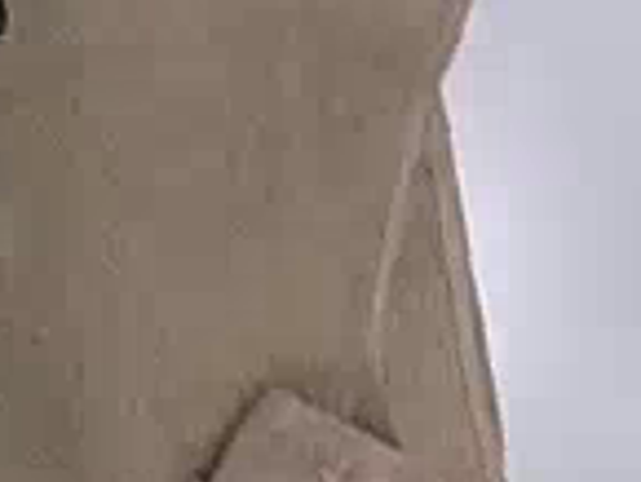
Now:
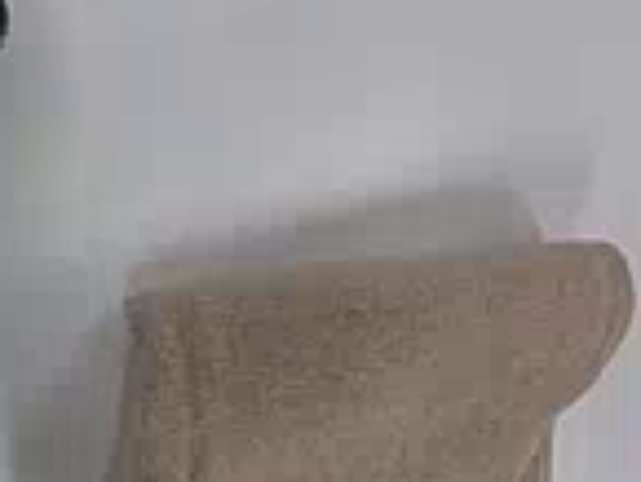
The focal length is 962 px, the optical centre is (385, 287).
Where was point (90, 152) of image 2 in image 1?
out of view
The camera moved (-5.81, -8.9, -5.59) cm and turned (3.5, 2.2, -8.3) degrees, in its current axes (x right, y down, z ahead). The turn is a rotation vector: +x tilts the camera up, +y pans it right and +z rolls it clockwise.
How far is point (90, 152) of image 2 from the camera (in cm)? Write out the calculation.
Same point in image 1: out of view, so can't triangulate
Depth by eye ≈ 24.7 cm
